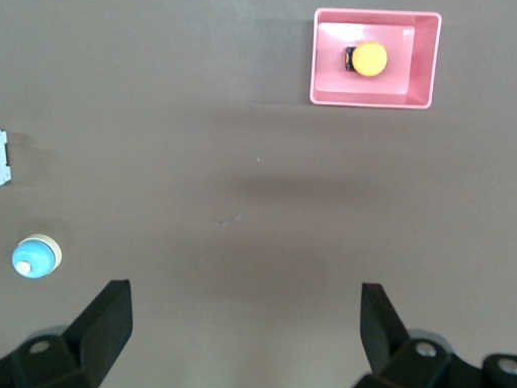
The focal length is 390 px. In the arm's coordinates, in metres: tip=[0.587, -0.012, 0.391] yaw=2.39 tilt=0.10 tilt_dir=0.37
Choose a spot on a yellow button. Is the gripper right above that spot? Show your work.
Yellow button: pixel (370, 59)
Spot straight below the gripper: (277, 135)
Gap right in the image ≈ 0.109 m
Gap up in the image ≈ 0.102 m
Image right, in the arm's axes = (cos(yaw), sin(yaw)) = (cos(2.39), sin(2.39)) = (-0.731, 0.683)
Image up, in the arm's axes = (-sin(yaw), cos(yaw)) = (-0.683, -0.731)
Move = gap right × image right + gap up × image up = 0.109 × (-0.731, 0.683) + 0.102 × (-0.683, -0.731) = (-0.149, 0.000) m
New position = tip + move = (0.587, -0.012) + (-0.149, 0.000) = (0.438, -0.012) m
Distance to move = √((-0.149)² + 0.000²) = 0.149 m
Lined up (within 0.02 m)? 0.149 ≥ 0.02, so no
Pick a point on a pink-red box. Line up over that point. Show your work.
Pink-red box: pixel (374, 99)
Spot straight below the gripper: (277, 135)
Gap right in the image ≈ 0.127 m
Gap up in the image ≈ 0.052 m
Image right, in the arm's axes = (cos(yaw), sin(yaw)) = (cos(2.39), sin(2.39)) = (-0.731, 0.683)
Image up, in the arm's axes = (-sin(yaw), cos(yaw)) = (-0.683, -0.731)
Move = gap right × image right + gap up × image up = 0.127 × (-0.731, 0.683) + 0.052 × (-0.683, -0.731) = (-0.128, 0.049) m
New position = tip + move = (0.587, -0.012) + (-0.128, 0.049) = (0.459, 0.037) m
Distance to move = √((-0.128)² + 0.049²) = 0.137 m
Lined up before moving (within 0.02 m)? 0.137 ≥ 0.02, so no
